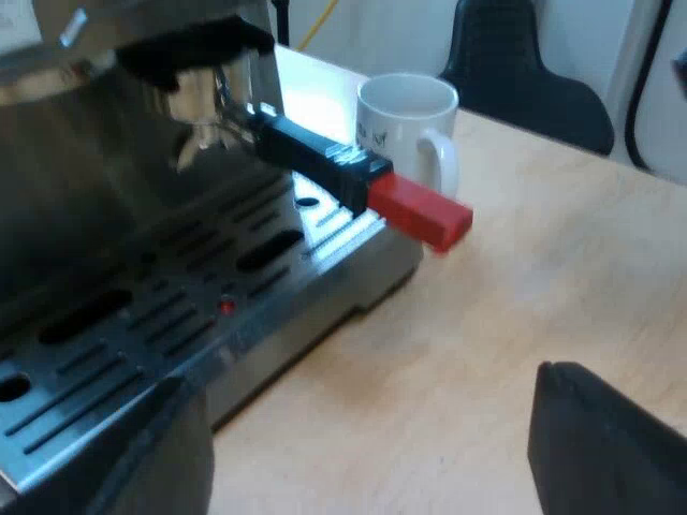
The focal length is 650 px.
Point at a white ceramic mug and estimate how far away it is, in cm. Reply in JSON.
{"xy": [403, 129], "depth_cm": 49.6}
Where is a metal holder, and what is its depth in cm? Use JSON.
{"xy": [204, 102], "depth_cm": 33.4}
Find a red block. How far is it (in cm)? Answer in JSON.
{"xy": [419, 211], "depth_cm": 28.3}
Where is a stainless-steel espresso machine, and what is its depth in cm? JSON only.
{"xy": [97, 193], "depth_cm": 39.1}
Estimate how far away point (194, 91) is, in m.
0.327
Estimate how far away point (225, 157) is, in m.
0.464
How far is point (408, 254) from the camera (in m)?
0.464
